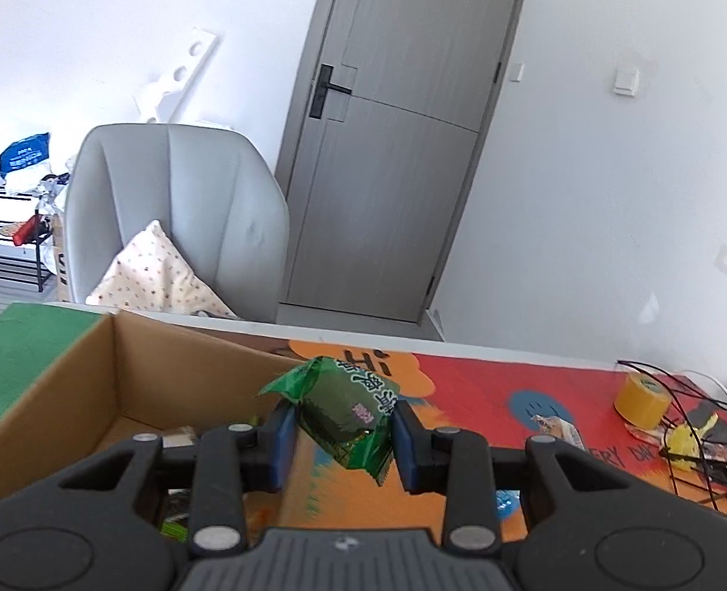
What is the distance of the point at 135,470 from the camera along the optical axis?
0.07 m

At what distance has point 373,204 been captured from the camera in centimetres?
195.4

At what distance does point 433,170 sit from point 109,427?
184.9cm

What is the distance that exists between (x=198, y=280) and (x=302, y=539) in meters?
0.85

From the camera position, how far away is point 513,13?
5.339 feet

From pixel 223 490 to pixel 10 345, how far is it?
42.1cm

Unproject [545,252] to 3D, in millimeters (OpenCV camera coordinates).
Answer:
(622, -148, 1398)

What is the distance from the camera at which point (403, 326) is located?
221.2 centimetres

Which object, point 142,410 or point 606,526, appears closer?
point 606,526

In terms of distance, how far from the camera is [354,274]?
2103 millimetres

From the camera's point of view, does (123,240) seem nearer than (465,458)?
No

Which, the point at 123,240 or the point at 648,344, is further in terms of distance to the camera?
the point at 648,344

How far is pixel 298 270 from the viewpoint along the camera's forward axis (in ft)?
6.67

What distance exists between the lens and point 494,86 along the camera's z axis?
178.3 centimetres

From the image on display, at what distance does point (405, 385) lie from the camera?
0.47m

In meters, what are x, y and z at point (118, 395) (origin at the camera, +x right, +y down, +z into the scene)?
(-0.190, 0.077, 0.295)

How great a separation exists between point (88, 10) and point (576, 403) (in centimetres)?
212.3

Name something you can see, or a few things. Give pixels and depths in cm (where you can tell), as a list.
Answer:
- grey door (392, 120): 179.3 cm
- black wire rack (726, 442)
- open cardboard box (58, 383): 20.8 cm
- grey armchair (175, 207): 81.7 cm
- green snack packet (347, 418): 13.1 cm
